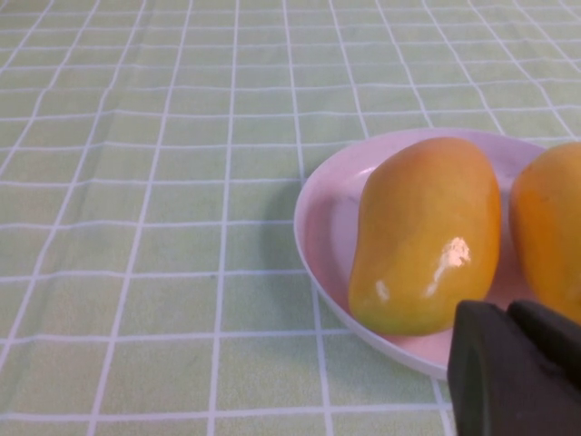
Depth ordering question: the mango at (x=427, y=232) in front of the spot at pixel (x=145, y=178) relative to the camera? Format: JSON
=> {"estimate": true}
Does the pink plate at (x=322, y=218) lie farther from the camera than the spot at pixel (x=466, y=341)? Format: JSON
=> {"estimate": true}
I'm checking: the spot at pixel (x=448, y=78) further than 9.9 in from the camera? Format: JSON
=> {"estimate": true}
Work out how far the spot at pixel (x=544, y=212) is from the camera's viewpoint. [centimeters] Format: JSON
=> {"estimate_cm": 25.9}
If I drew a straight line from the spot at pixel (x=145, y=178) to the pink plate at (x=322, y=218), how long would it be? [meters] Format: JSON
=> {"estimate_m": 0.123}
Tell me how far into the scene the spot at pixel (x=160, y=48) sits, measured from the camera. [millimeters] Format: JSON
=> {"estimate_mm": 505}
